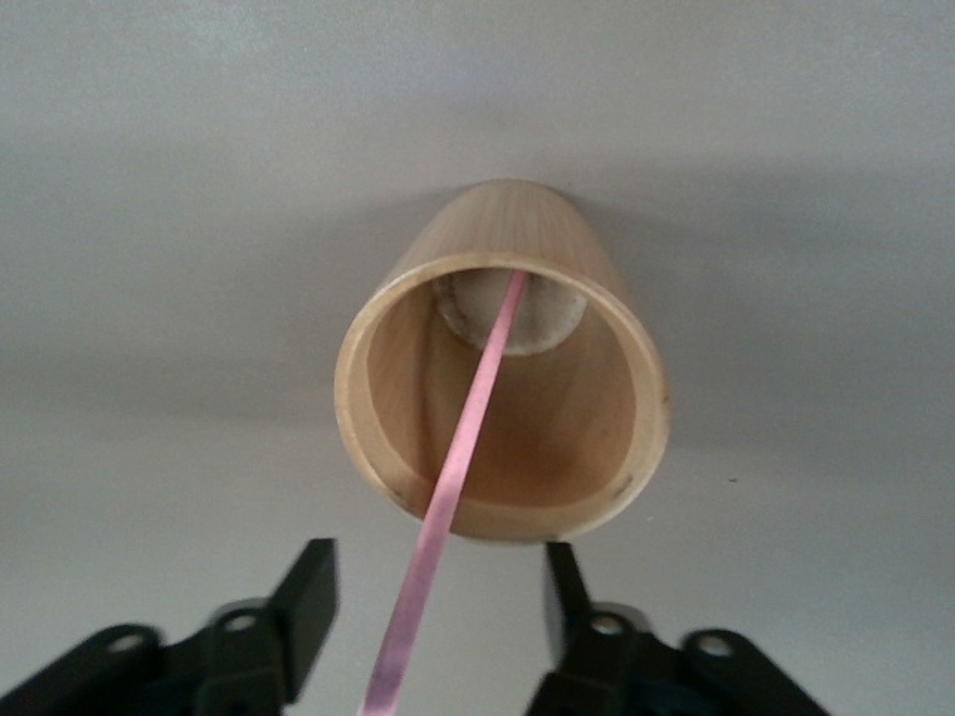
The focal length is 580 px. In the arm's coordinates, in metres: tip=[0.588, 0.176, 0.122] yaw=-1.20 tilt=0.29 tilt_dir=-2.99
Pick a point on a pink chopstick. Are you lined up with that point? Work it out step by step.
Pink chopstick: at (446, 507)
Spot straight below the gripper: (472, 381)
Error right in the picture ~ 0.002 m
Error up in the picture ~ 0.025 m (measured in the arm's xy plane; from this camera angle, the point appears below the landing spot)
Picture right, in the arm's axes = (cos(yaw), sin(yaw)) = (cos(-1.20), sin(-1.20)) = (0.362, -0.932)
Picture up, in the arm's axes = (-sin(yaw), cos(yaw)) = (0.932, 0.362)
Move = error right * picture right + error up * picture up = 0.002 * (0.362, -0.932) + 0.025 * (0.932, 0.362) = (0.024, 0.007) m
New position = tip + move = (0.588, 0.176) + (0.024, 0.007) = (0.612, 0.183) m
Length of the move = sqrt(0.024**2 + 0.007**2) = 0.025 m
Lined up (within 0.02 m)? 0.025 >= 0.02, so no
